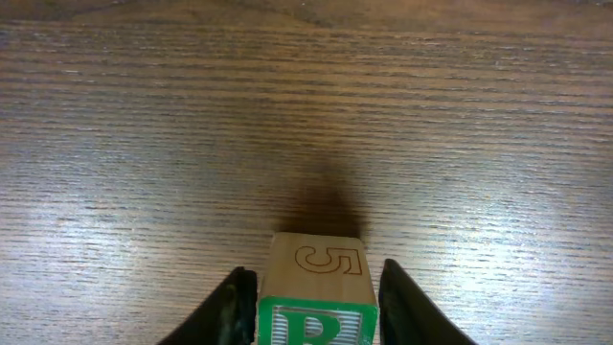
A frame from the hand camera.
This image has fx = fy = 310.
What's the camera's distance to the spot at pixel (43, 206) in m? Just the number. 0.107
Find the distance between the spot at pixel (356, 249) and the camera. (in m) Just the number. 0.098
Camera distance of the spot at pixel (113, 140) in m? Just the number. 0.097
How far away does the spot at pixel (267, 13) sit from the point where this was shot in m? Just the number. 0.083
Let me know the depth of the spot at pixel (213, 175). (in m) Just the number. 0.100
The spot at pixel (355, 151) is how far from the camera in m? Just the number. 0.095
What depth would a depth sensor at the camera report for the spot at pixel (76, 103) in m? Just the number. 0.094
